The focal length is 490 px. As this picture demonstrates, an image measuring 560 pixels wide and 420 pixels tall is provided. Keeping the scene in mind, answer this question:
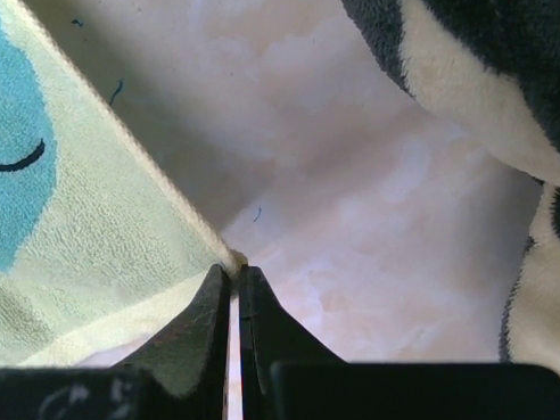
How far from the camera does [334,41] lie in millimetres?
162

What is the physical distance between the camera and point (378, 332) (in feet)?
0.716

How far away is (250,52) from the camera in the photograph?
0.162 metres

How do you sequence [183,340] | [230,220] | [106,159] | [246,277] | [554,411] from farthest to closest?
[230,220] → [106,159] → [246,277] → [183,340] → [554,411]

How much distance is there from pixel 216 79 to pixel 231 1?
0.025 m

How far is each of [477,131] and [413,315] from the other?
12.3cm

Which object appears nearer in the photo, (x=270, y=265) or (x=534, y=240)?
(x=534, y=240)

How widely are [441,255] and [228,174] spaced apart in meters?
0.092

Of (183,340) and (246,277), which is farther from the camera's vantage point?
(246,277)

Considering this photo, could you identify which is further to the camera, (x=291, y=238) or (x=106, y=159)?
(x=291, y=238)

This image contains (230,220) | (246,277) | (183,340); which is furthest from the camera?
(230,220)

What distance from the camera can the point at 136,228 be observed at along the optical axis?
16.6 centimetres

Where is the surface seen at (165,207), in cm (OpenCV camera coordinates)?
(-3.7, -0.1, 15.9)

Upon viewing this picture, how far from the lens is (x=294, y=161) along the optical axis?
0.180 m

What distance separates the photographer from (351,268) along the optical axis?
202mm

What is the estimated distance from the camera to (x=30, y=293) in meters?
0.181

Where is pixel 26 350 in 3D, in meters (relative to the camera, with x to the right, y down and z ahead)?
(-0.102, 0.056, 0.191)

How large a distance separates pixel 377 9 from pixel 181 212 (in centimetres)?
8.3

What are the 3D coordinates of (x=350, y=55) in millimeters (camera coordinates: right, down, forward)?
(23, -52, 165)

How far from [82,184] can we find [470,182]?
0.141 m

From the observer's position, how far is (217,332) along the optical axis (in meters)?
0.095

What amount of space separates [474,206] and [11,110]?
0.557 feet

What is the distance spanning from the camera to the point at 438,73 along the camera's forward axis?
0.337 ft
